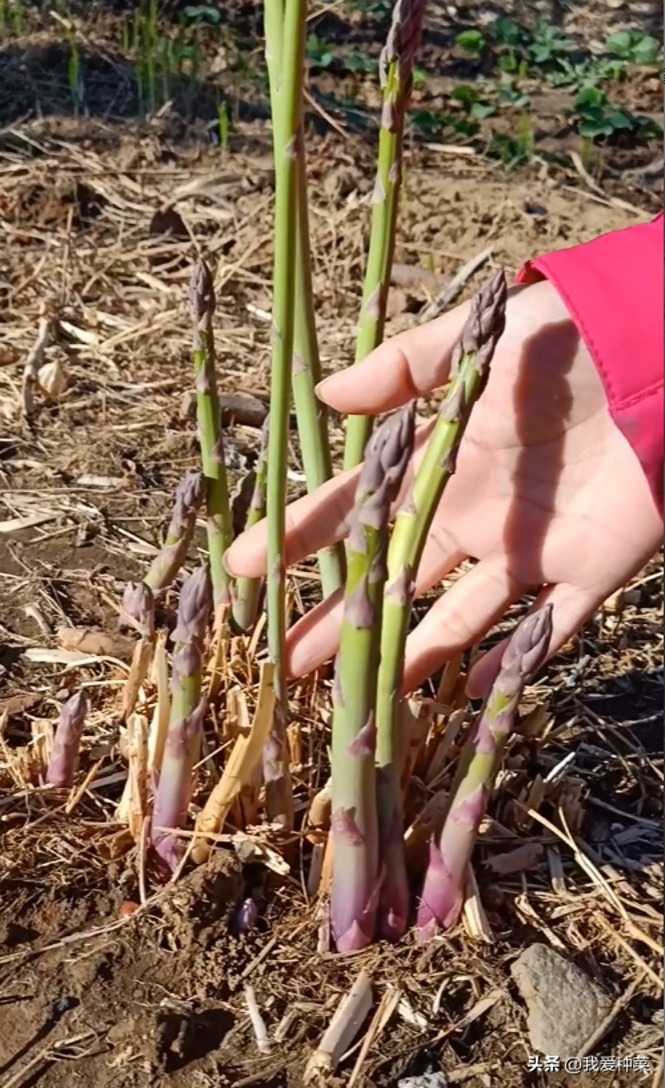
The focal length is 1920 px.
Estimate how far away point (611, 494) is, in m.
0.857
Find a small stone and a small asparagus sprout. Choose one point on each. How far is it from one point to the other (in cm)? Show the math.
Small stone: pixel (559, 1000), depth: about 77.8 cm
Small asparagus sprout: pixel (404, 575), depth: about 73.3 cm
Offset across the image: about 18.5 cm
Depth offset = 77.8 - 73.3 = 4.5 cm
Distance = sqrt(offset across the image^2 + depth offset^2) = sqrt(18.5^2 + 4.5^2) = 19.0 cm
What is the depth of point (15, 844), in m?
0.824
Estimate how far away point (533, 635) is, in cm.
76.0
